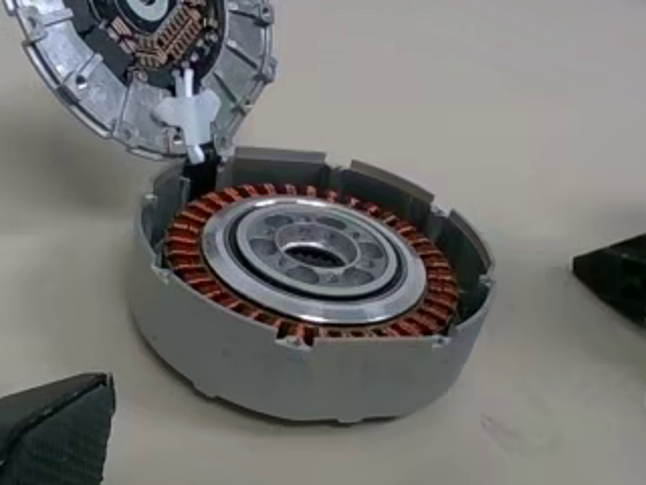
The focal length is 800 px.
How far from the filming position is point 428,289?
0.200 metres

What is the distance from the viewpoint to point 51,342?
189mm

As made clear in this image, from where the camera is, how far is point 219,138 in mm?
225

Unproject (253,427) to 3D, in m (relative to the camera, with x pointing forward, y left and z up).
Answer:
(0.179, 0.016, -0.042)

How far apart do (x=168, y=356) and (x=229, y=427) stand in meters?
0.021

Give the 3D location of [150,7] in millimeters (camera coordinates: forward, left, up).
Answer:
(220, 46, 63)

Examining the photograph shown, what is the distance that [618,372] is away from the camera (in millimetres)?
229

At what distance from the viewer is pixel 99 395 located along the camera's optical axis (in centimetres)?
9.7

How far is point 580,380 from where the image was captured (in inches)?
8.76

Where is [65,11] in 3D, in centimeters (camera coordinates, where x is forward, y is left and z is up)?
(19.4, 6.1, 5.5)

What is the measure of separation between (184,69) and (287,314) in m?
0.086

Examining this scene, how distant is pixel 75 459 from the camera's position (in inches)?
3.40

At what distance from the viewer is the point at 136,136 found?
0.204 m

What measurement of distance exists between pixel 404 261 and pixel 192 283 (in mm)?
57

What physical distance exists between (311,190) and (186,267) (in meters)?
0.058

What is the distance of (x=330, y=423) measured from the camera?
0.186 metres

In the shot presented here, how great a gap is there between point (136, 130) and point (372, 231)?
6.6cm

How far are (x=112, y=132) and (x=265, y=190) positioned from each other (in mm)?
47
